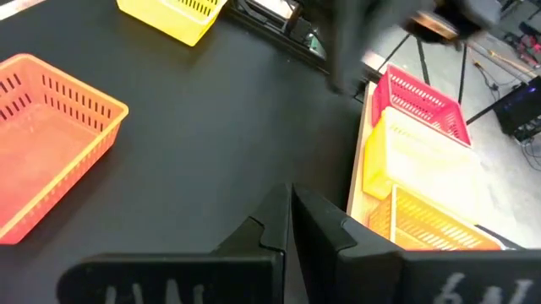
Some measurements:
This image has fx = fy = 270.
- Does the spot at (217,190) fall at a range of less than 400 millimetres from the camera? Yes or no?
- yes
- How much distance lies between the spot at (451,228) and the spot at (14,84), point to point? In millimetres, please. Answer in a sentence.
- The spot at (451,228) and the spot at (14,84) are 466 millimetres apart.
- What's the length of the vector from the spot at (217,190) to the spot at (37,279)? In millimetres, please. Answer in a sentence.
- The 3D distance between the spot at (217,190) and the spot at (37,279) comes to 172 millimetres.
